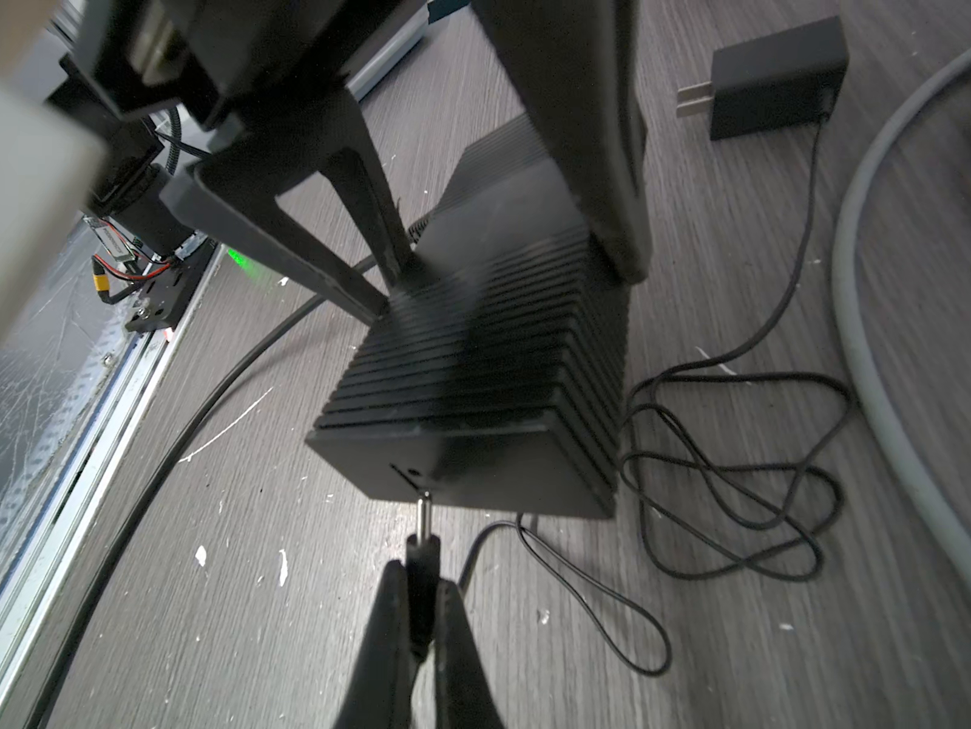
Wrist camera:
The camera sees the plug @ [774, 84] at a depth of 18.6cm.
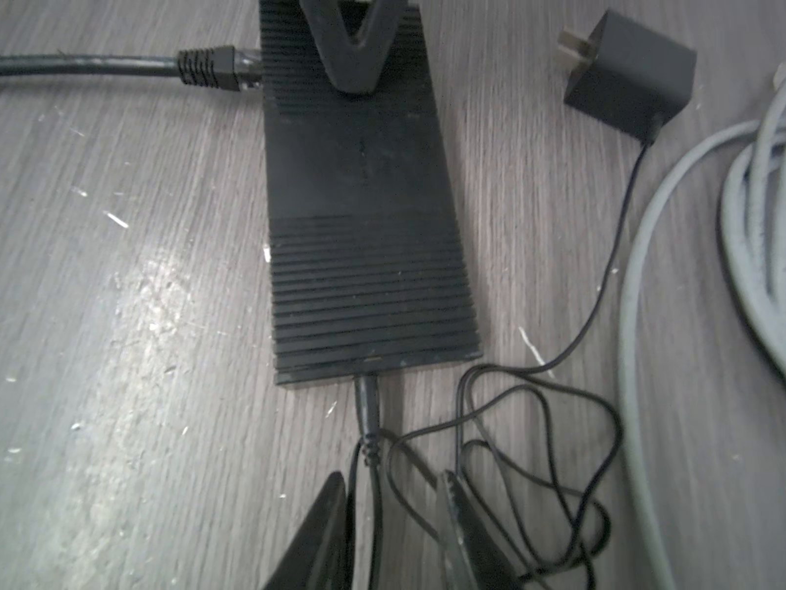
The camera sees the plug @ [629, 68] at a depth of 15.3cm.
